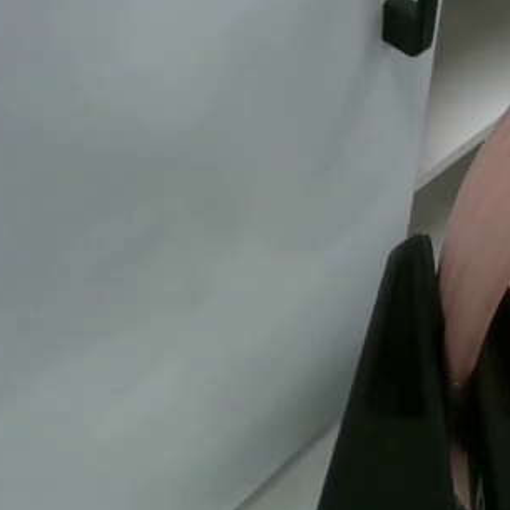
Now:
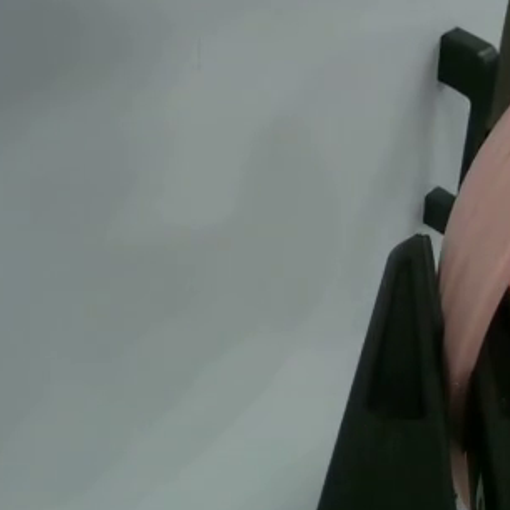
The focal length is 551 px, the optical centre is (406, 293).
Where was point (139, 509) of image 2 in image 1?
[70, 328]
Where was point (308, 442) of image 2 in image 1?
[263, 281]
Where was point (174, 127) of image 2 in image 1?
out of view
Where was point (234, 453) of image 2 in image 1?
[177, 281]
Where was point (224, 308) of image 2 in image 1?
[134, 88]
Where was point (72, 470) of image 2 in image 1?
out of view
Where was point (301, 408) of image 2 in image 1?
[251, 239]
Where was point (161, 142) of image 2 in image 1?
out of view
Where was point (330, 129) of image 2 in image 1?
out of view
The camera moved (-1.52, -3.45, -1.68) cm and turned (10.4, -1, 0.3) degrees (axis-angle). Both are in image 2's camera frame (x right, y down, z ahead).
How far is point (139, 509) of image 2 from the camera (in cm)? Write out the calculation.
Match in image 1: (70, 328)
Lens distortion: small
Without the rotation = (70, 328) rotated by (-10.4, 1, -0.3) degrees = (74, 432)
Shift in y = 432 − 509 = -77 px
Pixels from centre = 432 − 293 = 139 px
Depth = (focal length × move down − pixels from centre × move ahead) / shift = (551 × (-3.45) − 139 × (-1.68)) / (-77) = (-1900.95 − (-233.52)) / (-77) = -1667.43 / (-77) = 21.7 cm
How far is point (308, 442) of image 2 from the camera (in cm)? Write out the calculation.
Match in image 1: (263, 281)
Lens distortion: small
Without the rotation = (263, 281) rotated by (-10.4, 1, -0.3) degrees = (272, 382)
Shift in y = 382 − 442 = -60 px
Pixels from centre = 382 − 293 = 89 px
Depth = (focal length × move down − pixels from centre × move ahead) / shift = (551 × (-3.45) − 89 × (-1.68)) / (-60) = (-1900.95 − (-149.52)) / (-60) = -1751.43 / (-60) = 29.2 cm
